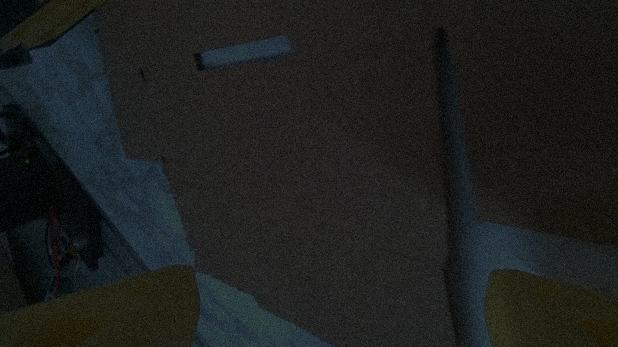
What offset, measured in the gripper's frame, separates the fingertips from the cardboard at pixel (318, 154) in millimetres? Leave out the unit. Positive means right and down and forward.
-8, -5, 52
